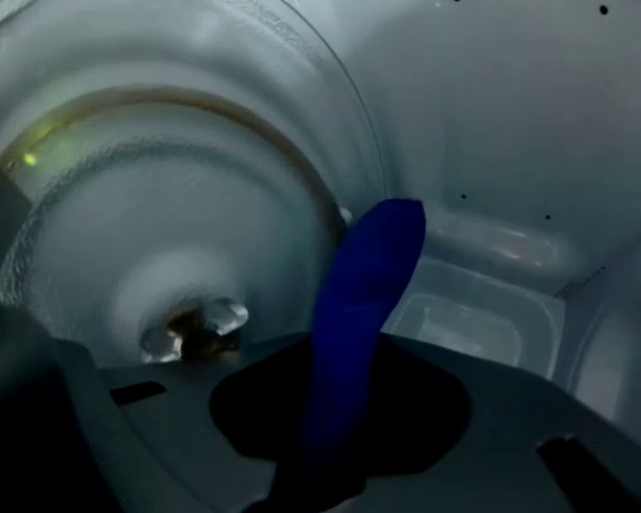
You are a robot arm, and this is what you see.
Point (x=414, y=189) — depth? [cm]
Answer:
12.6cm
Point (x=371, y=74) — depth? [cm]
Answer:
7.3cm
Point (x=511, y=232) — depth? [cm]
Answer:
10.3cm
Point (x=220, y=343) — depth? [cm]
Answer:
8.8cm
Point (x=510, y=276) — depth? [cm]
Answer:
11.3cm
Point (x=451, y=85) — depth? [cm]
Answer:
5.8cm
